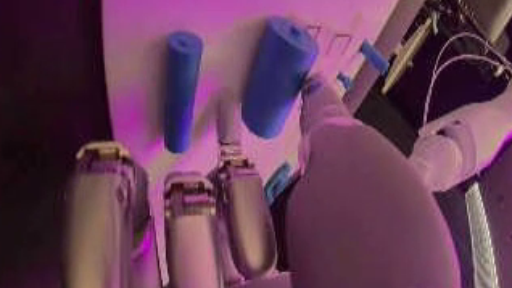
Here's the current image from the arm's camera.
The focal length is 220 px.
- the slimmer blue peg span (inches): 1.9
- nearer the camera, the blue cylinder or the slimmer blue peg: slimmer blue peg
